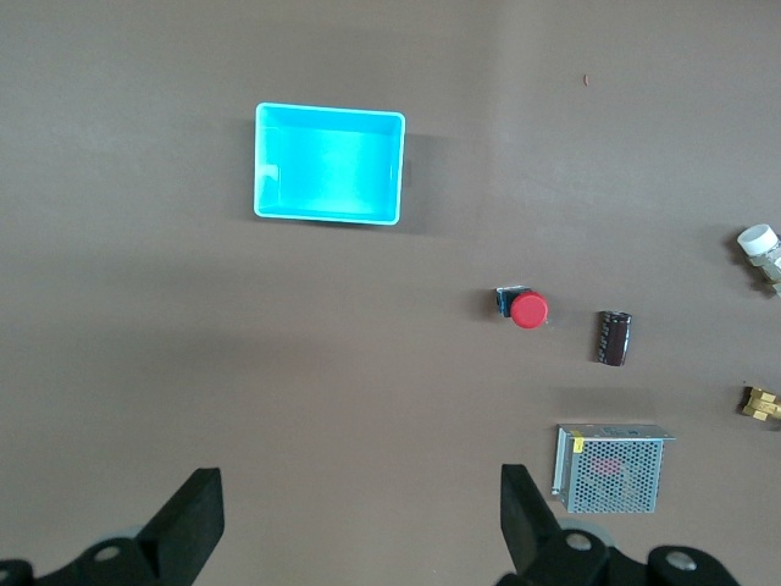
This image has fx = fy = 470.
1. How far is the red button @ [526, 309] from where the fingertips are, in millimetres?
356 mm, roughly.
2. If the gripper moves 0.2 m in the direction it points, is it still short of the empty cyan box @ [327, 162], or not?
yep
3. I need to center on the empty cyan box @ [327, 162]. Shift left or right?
The empty cyan box @ [327, 162]? left.
